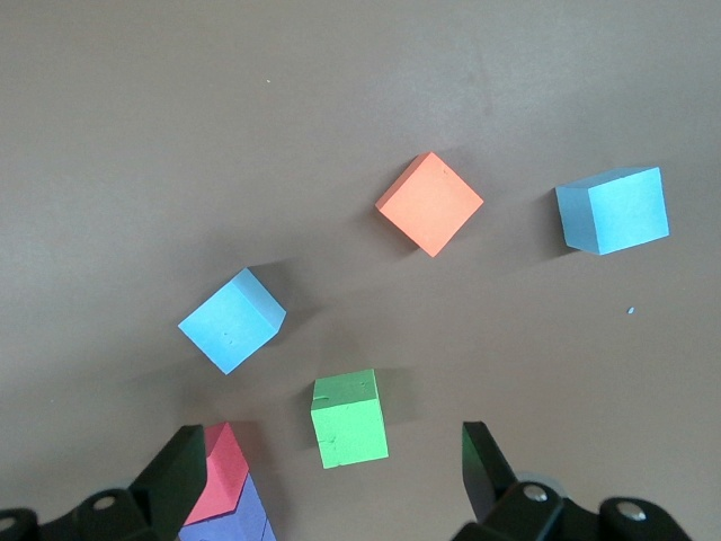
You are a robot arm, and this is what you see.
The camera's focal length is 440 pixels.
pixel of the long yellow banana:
Can't see any long yellow banana
the green cube near (348,418)/the spot at pixel (566,436) closer to camera:
green cube near (348,418)
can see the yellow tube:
0
farther item, the spot at pixel (176,437) vs the spot at pixel (329,408):
spot at pixel (329,408)
Euclidean distance the spot at pixel (275,413) to the spot at pixel (427,428) (cm):
15.9
